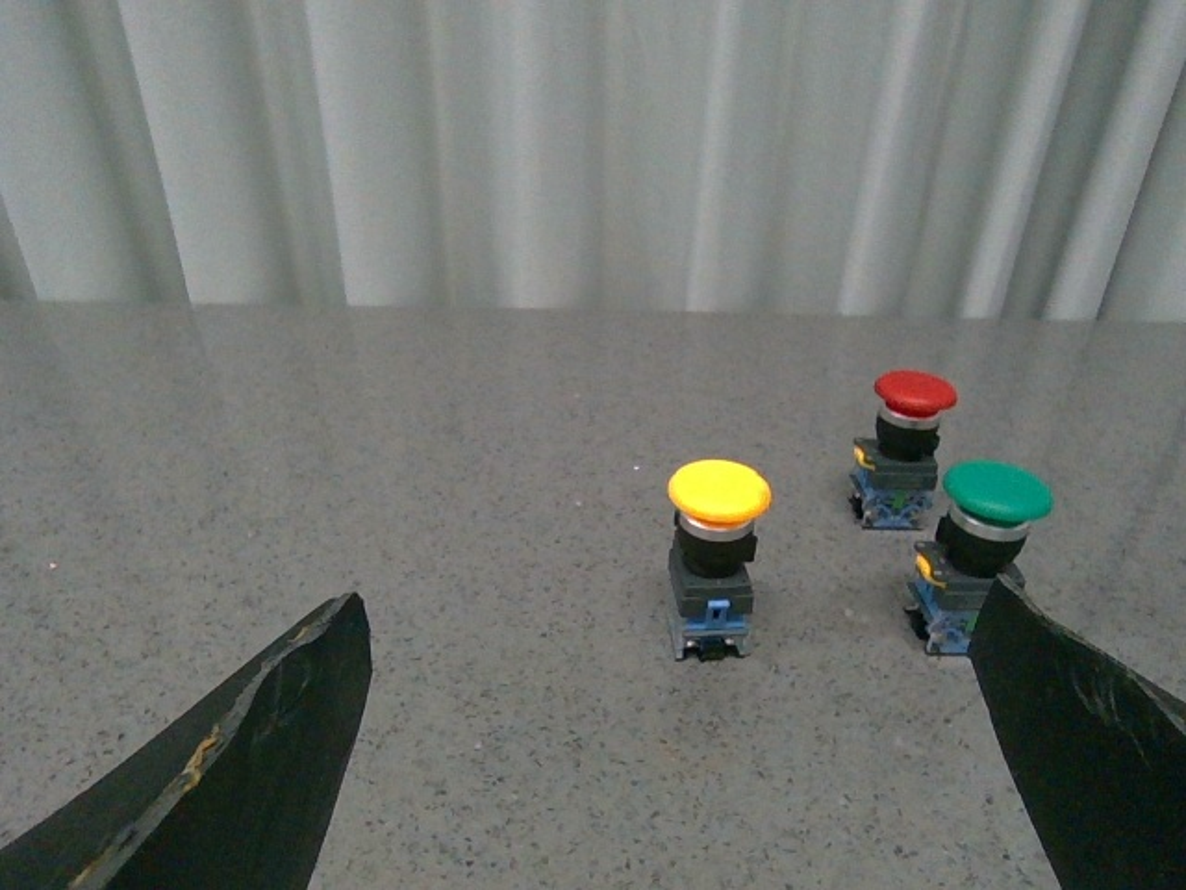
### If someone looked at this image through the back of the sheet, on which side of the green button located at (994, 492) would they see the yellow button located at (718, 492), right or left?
Right.

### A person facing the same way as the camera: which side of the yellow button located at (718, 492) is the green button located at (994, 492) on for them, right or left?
Right.

